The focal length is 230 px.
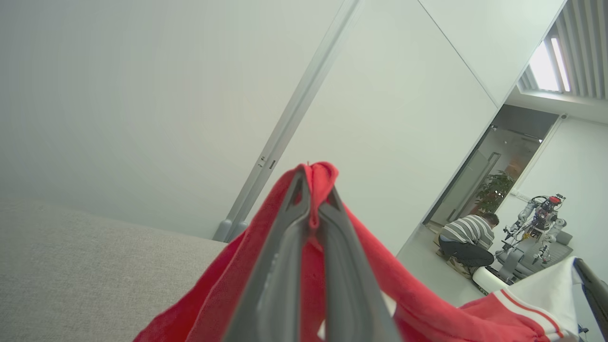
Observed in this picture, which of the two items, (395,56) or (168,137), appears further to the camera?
(395,56)

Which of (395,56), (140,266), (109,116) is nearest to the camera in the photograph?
(140,266)

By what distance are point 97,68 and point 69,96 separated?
0.087m

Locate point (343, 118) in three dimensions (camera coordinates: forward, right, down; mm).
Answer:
(781, 131, -156)

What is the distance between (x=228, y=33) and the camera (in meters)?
0.529

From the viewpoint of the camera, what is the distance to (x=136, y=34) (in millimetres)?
461

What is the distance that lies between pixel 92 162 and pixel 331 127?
651 mm

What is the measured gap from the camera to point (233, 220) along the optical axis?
0.658 meters

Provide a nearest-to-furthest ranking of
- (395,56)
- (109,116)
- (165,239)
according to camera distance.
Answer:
(165,239), (109,116), (395,56)

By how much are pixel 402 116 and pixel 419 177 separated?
1.032 feet

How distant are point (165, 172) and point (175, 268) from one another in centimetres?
31.9

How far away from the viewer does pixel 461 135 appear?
1.095 meters

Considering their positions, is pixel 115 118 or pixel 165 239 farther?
pixel 115 118

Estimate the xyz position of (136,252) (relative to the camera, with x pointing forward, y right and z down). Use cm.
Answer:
(35.1, -26.0, 13.6)

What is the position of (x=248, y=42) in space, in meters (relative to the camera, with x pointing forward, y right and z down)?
(0.557, -0.135, -0.295)

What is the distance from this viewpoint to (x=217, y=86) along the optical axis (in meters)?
0.575

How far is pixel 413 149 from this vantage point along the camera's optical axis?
0.995m

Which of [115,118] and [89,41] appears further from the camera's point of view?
[115,118]

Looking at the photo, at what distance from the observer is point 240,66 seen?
1.887 ft

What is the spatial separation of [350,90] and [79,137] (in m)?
0.725

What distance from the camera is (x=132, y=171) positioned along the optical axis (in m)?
0.575

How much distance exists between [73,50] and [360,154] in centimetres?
81.6

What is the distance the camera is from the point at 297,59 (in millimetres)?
626
